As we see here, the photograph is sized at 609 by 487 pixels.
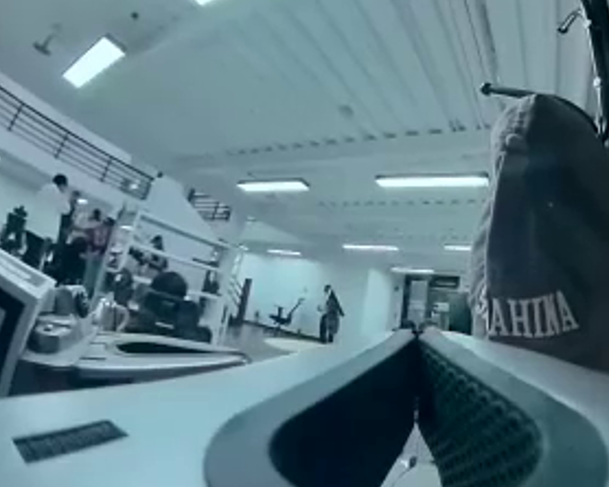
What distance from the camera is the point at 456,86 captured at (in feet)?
7.215

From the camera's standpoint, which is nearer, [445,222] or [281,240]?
[445,222]

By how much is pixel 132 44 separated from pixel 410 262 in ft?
13.329

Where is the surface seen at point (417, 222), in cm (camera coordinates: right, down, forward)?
(143.3, -23.6, 414.8)

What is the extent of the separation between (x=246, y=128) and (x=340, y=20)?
6.976ft

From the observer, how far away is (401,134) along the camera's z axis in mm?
3122

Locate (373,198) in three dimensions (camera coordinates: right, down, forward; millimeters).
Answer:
(903, -585, 4391)

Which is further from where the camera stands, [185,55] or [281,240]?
[281,240]

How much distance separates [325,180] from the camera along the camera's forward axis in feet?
13.703

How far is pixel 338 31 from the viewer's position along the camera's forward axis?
6.664 feet

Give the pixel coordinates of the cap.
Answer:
(557, 238)

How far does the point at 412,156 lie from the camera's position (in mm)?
3042

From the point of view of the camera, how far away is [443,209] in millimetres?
3946

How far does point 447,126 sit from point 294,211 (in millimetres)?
2843

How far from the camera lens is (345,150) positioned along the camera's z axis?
3.523 metres

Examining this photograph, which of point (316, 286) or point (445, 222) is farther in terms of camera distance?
point (316, 286)

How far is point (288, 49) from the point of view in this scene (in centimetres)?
236.3

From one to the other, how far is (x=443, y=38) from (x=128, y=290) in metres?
3.735
